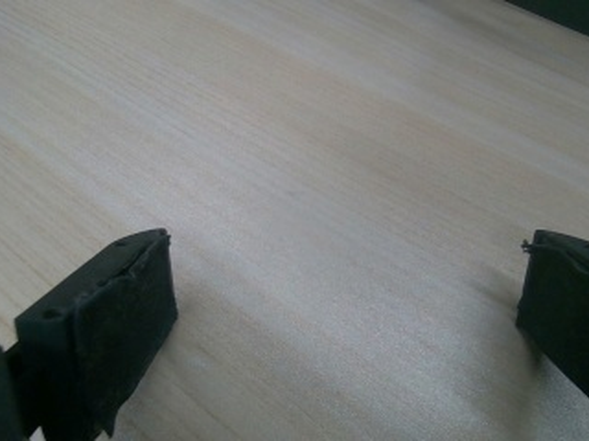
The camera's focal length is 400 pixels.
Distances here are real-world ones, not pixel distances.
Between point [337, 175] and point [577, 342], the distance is 7.2cm.
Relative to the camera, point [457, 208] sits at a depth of 11.3cm.
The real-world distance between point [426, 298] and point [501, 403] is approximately 2.8cm.
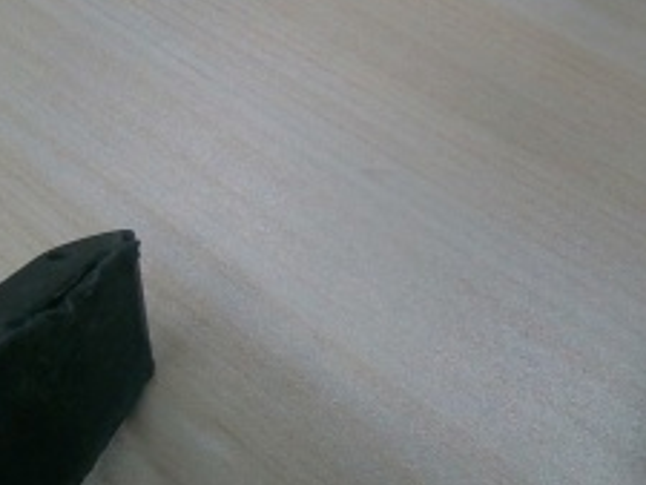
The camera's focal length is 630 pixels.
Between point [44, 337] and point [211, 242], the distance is 4.7cm.
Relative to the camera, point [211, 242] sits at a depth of 10.9cm.
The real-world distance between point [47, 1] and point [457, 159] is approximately 9.3cm.
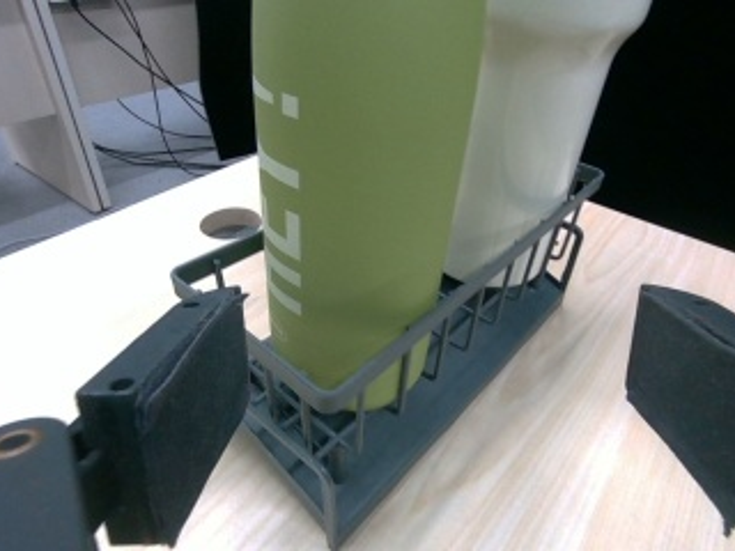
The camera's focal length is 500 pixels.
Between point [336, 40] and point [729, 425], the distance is 11.5cm.
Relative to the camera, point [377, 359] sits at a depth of 16.9cm.
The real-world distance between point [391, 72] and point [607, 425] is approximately 23.5cm.
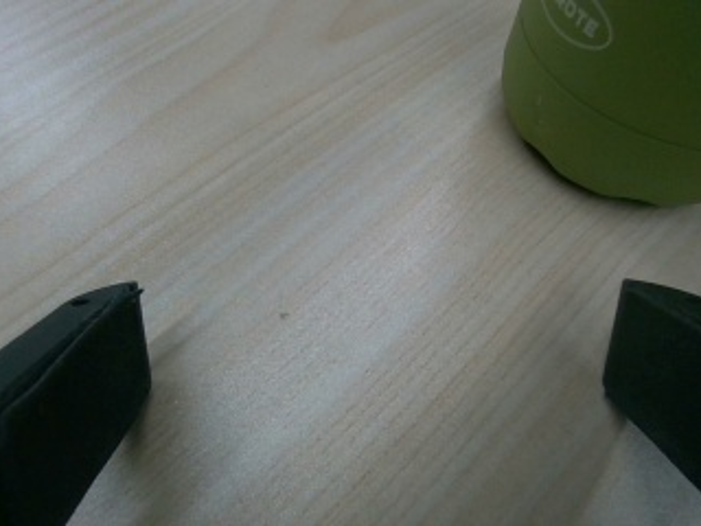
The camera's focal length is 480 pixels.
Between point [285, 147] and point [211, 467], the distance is 7.9cm.
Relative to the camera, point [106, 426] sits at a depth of 7.0cm.
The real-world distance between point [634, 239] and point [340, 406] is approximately 8.1cm.
